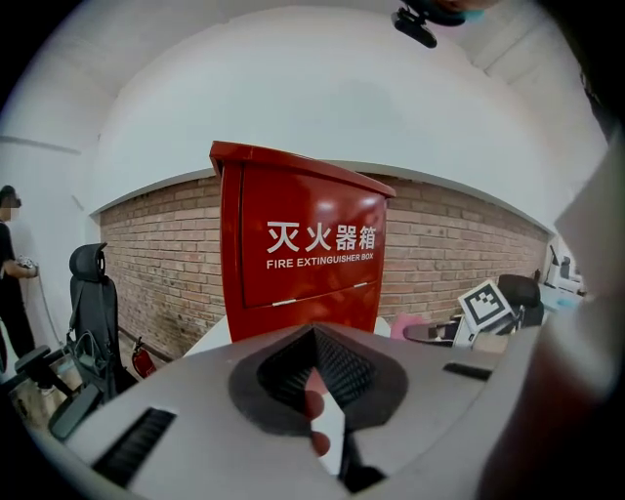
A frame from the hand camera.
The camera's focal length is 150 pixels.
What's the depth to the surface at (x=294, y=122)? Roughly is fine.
46 cm, roughly.
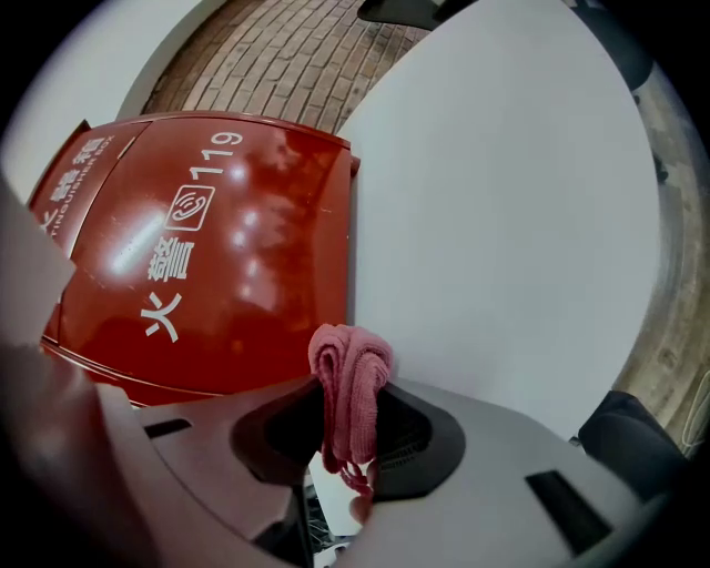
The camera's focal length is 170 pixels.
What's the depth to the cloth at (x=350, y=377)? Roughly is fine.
9 cm, roughly.
